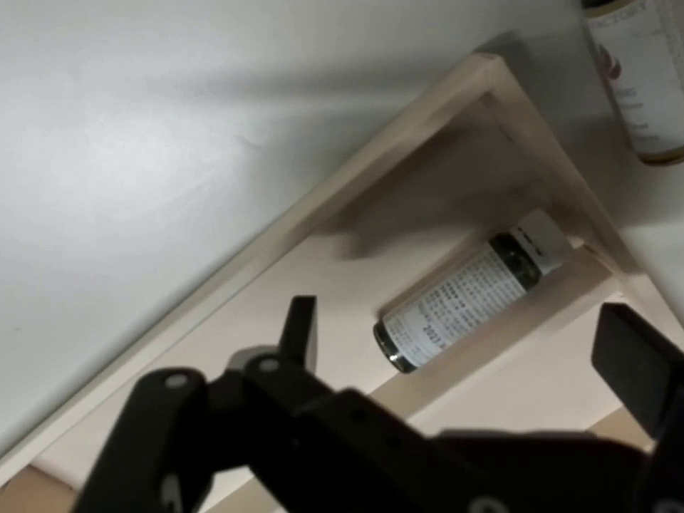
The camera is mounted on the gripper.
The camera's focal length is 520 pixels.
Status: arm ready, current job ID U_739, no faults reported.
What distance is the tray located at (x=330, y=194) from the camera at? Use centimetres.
18.2 cm
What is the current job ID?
The job ID is U_739.
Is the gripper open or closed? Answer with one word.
Open
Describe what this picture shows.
A black gripper is over a shallow, light-coloured tray with a small dark bottle with a white label and pale cap lying in it, and another labelled bottle lies outside the tray on a pale surface.
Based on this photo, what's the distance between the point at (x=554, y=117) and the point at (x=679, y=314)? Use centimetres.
11.1 cm
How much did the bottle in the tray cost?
I can't tell what the bottle cost from a photo.
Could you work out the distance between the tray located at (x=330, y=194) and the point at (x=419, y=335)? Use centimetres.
6.4 cm
